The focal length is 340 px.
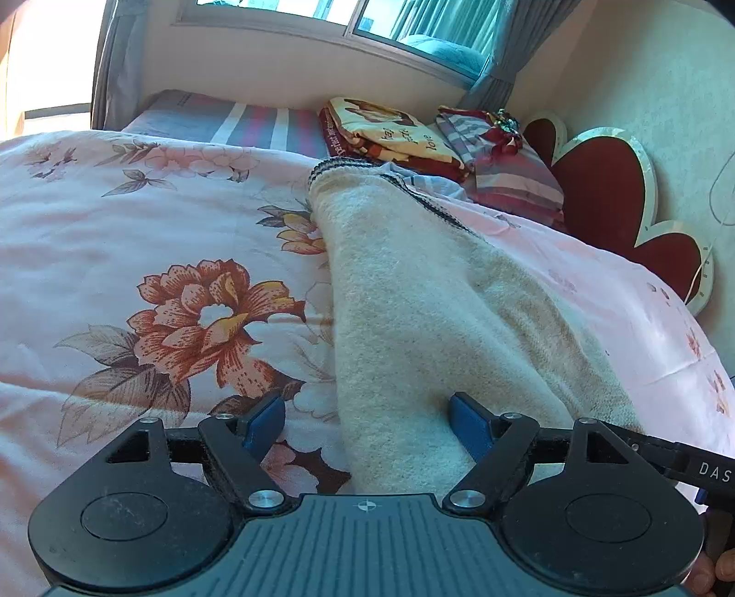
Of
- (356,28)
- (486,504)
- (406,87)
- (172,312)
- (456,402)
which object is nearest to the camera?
(486,504)

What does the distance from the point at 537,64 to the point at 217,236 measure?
213.6cm

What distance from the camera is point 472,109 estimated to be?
1567mm

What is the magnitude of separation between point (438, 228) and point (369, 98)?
1670 mm

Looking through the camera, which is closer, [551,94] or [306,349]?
[306,349]

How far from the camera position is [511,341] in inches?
6.73

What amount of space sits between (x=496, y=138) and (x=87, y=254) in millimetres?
1450

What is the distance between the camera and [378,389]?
129 millimetres

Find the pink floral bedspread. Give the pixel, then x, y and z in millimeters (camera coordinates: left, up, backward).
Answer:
(138, 230), at (154, 59, -187)

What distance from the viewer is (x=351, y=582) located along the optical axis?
4.1 cm

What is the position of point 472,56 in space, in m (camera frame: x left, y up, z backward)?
(-0.668, 1.689, -1.655)

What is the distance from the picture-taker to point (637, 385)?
0.964 ft

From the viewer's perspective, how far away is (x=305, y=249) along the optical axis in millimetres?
234

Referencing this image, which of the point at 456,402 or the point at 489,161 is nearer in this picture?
the point at 456,402

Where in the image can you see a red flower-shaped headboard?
(611, 193)

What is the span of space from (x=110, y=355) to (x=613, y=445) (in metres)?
0.20

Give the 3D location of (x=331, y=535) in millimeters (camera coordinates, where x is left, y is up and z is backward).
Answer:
(7, -39, -52)

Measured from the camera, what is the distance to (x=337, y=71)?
4.472 ft

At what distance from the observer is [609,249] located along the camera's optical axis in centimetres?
120.4

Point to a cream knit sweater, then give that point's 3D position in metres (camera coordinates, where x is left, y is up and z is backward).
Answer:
(427, 312), at (-0.026, 0.003, -0.150)
